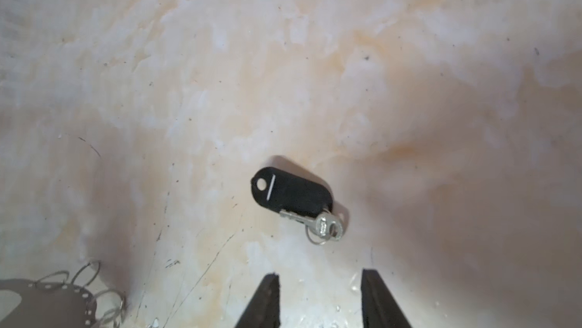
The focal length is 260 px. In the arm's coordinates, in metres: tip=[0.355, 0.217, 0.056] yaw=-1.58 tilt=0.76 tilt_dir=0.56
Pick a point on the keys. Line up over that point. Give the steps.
Keys: at (291, 193)
Where the gripper would land: (355, 263)
Gap right in the picture ≈ -0.032 m
Gap up in the picture ≈ 0.034 m
Picture right, in the arm's axes = (cos(yaw), sin(yaw)) = (cos(-1.58), sin(-1.58)) = (-0.009, -1.000)
Picture up, in the arm's axes = (-sin(yaw), cos(yaw)) = (1.000, -0.009)
Move = gap right * picture right + gap up * picture up = -0.032 * (-0.009, -1.000) + 0.034 * (1.000, -0.009) = (0.034, 0.032) m
New position = tip + move = (0.355, 0.217) + (0.034, 0.032) = (0.389, 0.249) m
Length of the move = sqrt(0.034^2 + 0.032^2) = 0.047 m
Lined up to begin with (within 0.02 m)? 0.047 >= 0.02, so no
